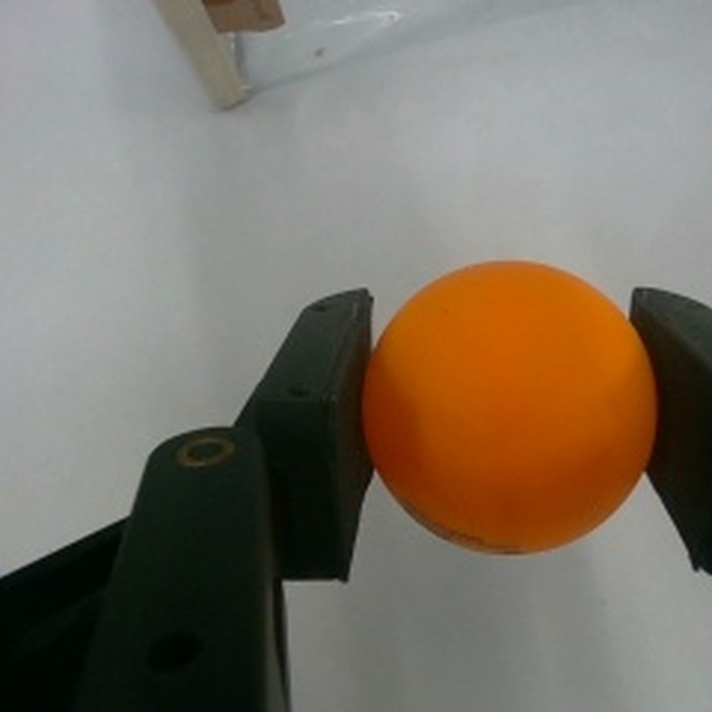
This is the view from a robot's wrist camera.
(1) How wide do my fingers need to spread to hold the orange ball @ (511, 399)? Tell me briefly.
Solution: The true width of the orange ball @ (511, 399) is 4.1 centimetres.
